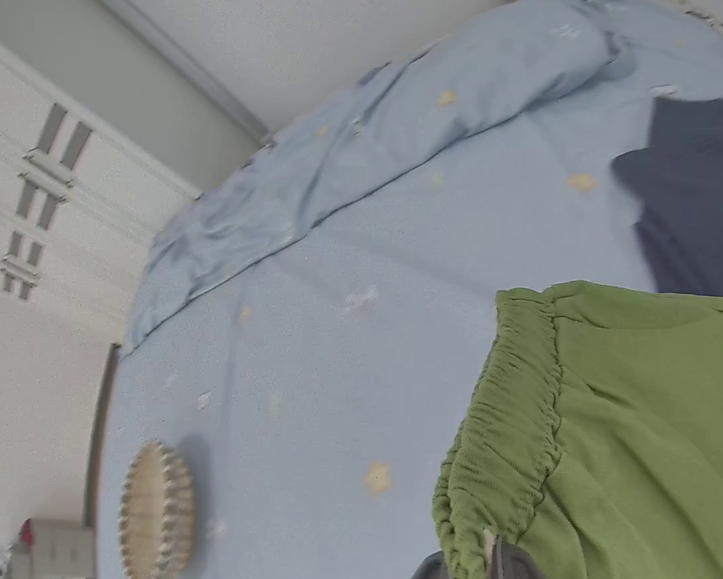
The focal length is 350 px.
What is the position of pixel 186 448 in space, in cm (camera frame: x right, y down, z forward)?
(-36.4, 28.9, 63.7)

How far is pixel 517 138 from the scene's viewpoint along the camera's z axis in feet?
1.55

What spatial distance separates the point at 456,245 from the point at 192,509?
0.59 m

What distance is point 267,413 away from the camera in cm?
51.2

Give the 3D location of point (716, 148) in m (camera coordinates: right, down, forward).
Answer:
(0.372, -0.192, 0.255)

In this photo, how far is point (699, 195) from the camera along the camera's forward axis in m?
0.25

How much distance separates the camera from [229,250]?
818 millimetres

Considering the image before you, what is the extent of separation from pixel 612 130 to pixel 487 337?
0.34 meters

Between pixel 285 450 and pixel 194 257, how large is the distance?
2.085 ft

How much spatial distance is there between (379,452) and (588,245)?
32.2 centimetres

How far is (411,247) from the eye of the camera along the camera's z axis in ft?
1.58

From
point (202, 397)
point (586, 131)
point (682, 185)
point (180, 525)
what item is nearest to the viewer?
point (682, 185)

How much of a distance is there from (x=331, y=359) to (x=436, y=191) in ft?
0.93

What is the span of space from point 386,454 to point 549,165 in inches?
16.24

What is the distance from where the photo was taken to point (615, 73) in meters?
0.42

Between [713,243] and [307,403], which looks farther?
[307,403]

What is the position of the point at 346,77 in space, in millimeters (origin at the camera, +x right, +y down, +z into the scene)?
(-104, -902, 1455)

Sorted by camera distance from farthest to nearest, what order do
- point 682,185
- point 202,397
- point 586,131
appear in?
1. point 202,397
2. point 586,131
3. point 682,185

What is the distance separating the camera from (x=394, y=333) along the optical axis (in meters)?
0.42

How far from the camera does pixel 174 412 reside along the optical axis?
73.9 centimetres

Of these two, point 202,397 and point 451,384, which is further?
point 202,397

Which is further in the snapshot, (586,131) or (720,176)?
(586,131)

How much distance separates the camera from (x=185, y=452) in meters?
0.64
